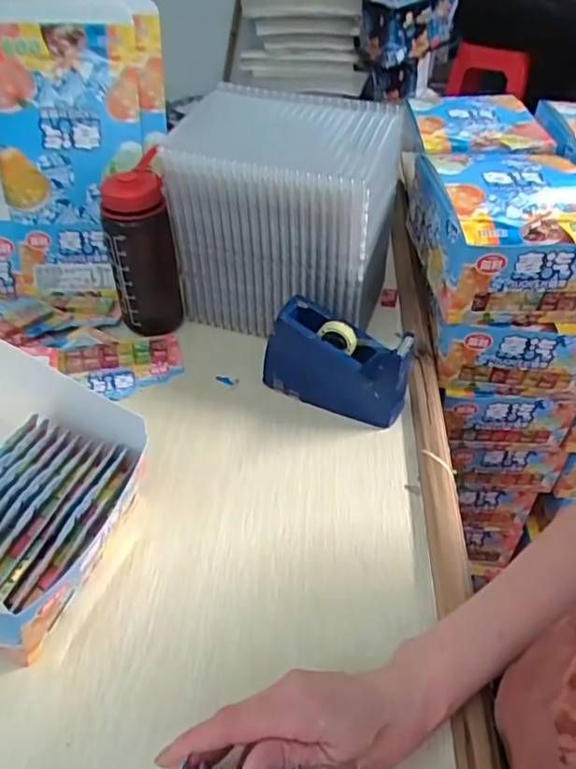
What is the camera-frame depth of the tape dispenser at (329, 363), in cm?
56.9
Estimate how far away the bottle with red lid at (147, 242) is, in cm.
61.4
